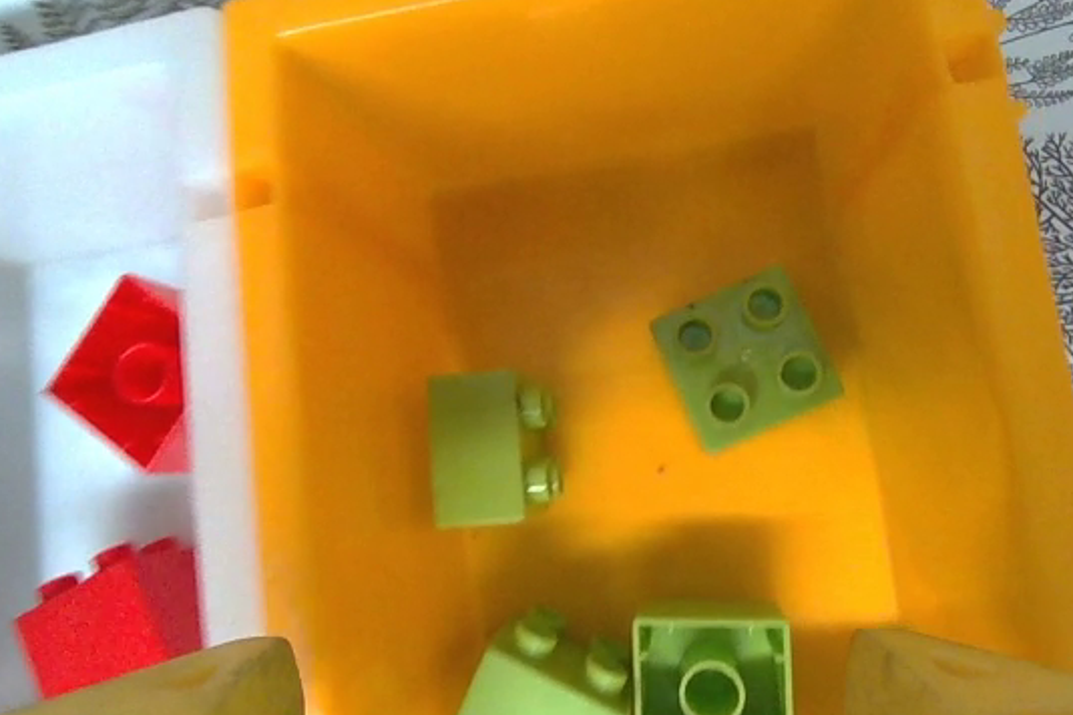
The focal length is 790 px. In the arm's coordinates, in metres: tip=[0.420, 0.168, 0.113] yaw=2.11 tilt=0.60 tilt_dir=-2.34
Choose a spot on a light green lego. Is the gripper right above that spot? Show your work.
Light green lego: at (710, 663)
Spot straight below the gripper: (640, 576)
Error right in the image: about 0.015 m
Error up in the image: about -0.015 m
Image right, in the arm's axes = (cos(yaw), sin(yaw)) = (cos(2.11), sin(2.11)) = (-0.513, 0.858)
Image up, in the arm's axes = (-sin(yaw), cos(yaw)) = (-0.858, -0.513)
Move = error right * image right + error up * image up = 0.015 * (-0.513, 0.858) + (-0.015) * (-0.858, -0.513) = (0.005, 0.021) m
Target = tip + move = (0.420, 0.168) + (0.005, 0.021) = (0.425, 0.189) m
Distance to move = sqrt(0.005^2 + 0.021^2) = 0.022 m
Lined up (within 0.02 m)? 0.022 >= 0.02, so no
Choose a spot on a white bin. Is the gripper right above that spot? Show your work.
White bin: at (71, 169)
Spot straight below the gripper: (640, 576)
Error right in the image: about -0.111 m
Error up in the image: about 0.089 m
Image right, in the arm's axes = (cos(yaw), sin(yaw)) = (cos(2.11), sin(2.11)) = (-0.513, 0.858)
Image up, in the arm's axes = (-sin(yaw), cos(yaw)) = (-0.858, -0.513)
Move = error right * image right + error up * image up = -0.111 * (-0.513, 0.858) + 0.089 * (-0.858, -0.513) = (-0.019, -0.141) m
Target = tip + move = (0.420, 0.168) + (-0.019, -0.141) = (0.401, 0.027) m
Distance to move = sqrt((-0.019)^2 + (-0.141)^2) = 0.142 m
Lined up (within 0.02 m)? 0.142 >= 0.02, so no
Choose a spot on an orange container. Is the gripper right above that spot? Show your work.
Orange container: at (513, 149)
Spot straight below the gripper: (640, 576)
Error right in the image: about -0.024 m
Error up in the image: about 0.097 m
Image right, in the arm's axes = (cos(yaw), sin(yaw)) = (cos(2.11), sin(2.11)) = (-0.513, 0.858)
Image up, in the arm's axes = (-sin(yaw), cos(yaw)) = (-0.858, -0.513)
Move = error right * image right + error up * image up = -0.024 * (-0.513, 0.858) + 0.097 * (-0.858, -0.513) = (-0.071, -0.070) m
Target = tip + move = (0.420, 0.168) + (-0.071, -0.070) = (0.349, 0.098) m
Distance to move = sqrt((-0.071)^2 + (-0.070)^2) = 0.100 m
Lined up (within 0.02 m)? 0.100 >= 0.02, so no
